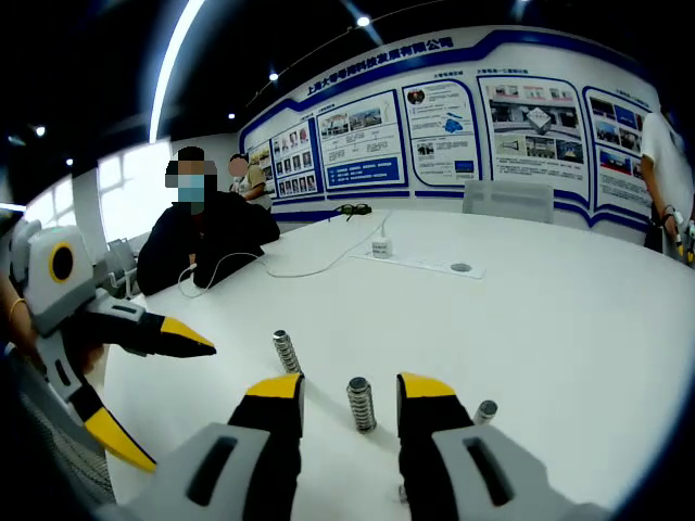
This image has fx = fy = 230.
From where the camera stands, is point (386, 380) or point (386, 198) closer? Point (386, 380).
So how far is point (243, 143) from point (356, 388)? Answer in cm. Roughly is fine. 507 centimeters.
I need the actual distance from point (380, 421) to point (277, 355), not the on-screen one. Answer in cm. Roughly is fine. 14 centimeters.
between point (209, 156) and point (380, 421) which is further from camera Point (209, 156).
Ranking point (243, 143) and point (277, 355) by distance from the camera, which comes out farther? Point (243, 143).
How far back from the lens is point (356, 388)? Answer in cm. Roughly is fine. 12 centimeters.
